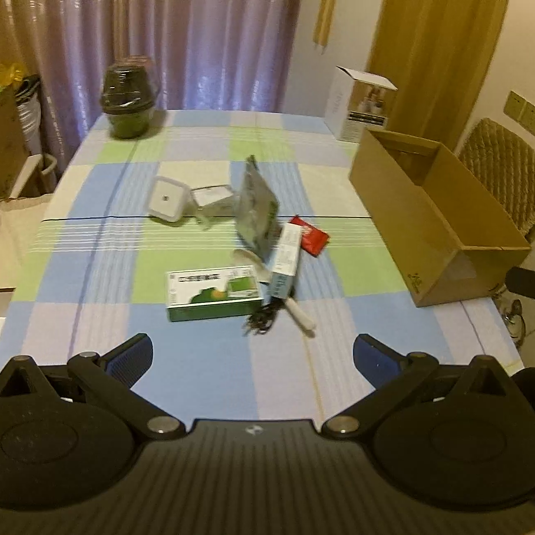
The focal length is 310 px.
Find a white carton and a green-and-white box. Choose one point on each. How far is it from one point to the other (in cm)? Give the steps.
White carton: at (361, 99), depth ~ 66.3 cm
Green-and-white box: at (219, 292), depth ~ 36.7 cm
Gap across the image ~ 54.5 cm
Depth gap = 66.3 - 36.7 = 29.6 cm
Distance = sqrt(gap across the image**2 + depth gap**2) = sqrt(54.5**2 + 29.6**2) = 62.0 cm
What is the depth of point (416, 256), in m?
0.420
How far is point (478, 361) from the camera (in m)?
0.076
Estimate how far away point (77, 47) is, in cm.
107.1
